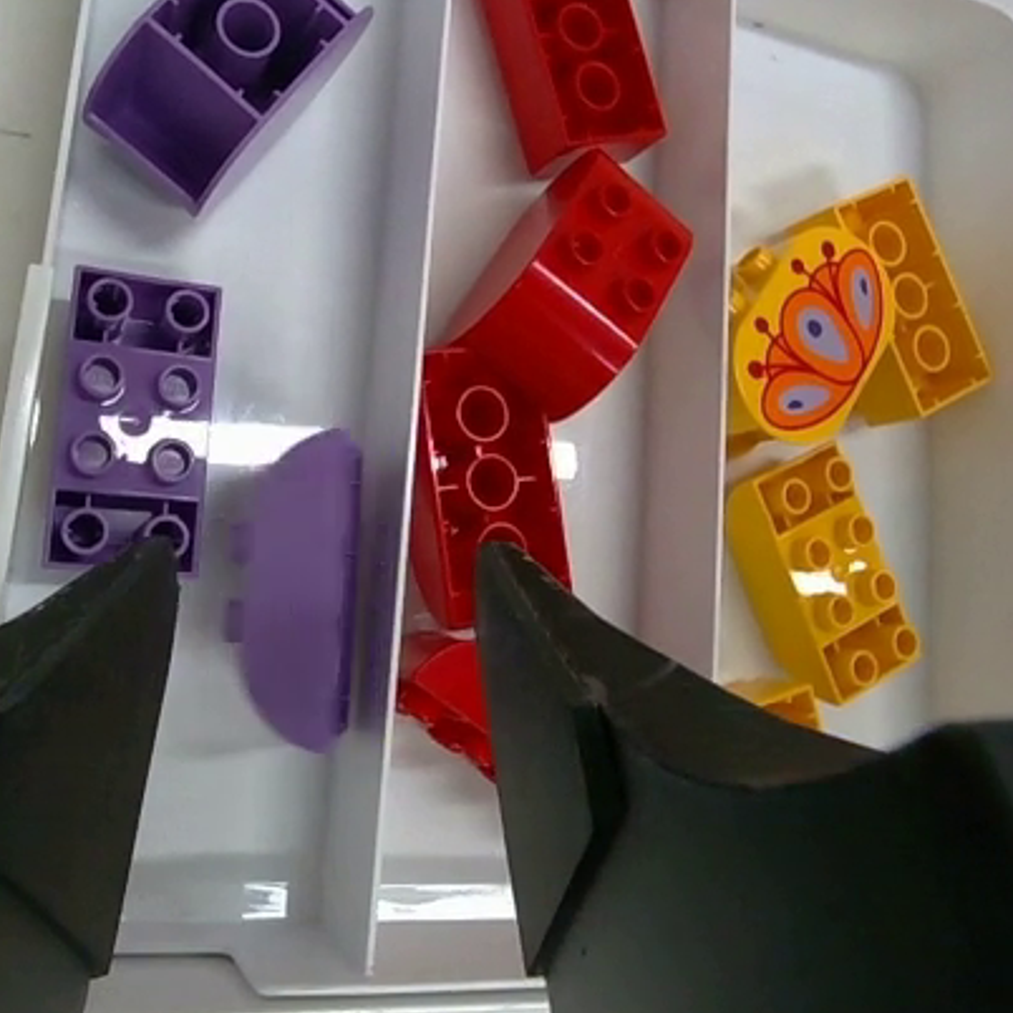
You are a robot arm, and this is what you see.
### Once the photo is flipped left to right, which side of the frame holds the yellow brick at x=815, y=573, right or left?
left

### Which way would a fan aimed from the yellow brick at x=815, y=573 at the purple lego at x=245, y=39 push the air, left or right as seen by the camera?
left

